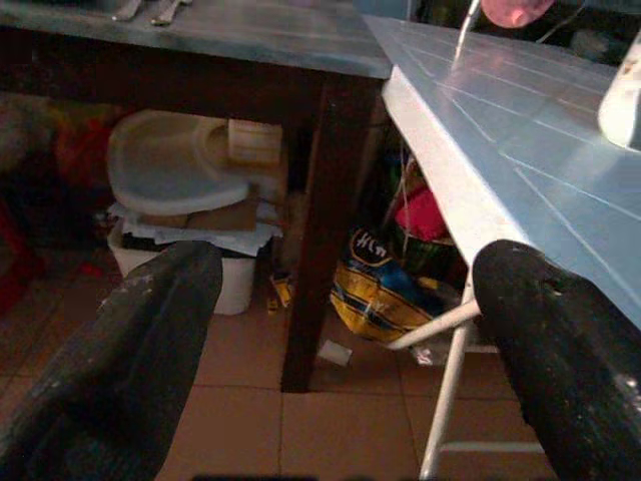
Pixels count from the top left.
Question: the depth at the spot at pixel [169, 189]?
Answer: It's roughly 33.9 in from the lens.

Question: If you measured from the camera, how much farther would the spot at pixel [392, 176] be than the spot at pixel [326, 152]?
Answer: By about 19.7 in.

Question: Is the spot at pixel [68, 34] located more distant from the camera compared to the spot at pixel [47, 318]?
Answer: no

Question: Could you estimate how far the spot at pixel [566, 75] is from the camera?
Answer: I'd say 20.7 in.

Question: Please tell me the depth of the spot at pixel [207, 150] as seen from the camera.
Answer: 38.8 in, roughly.

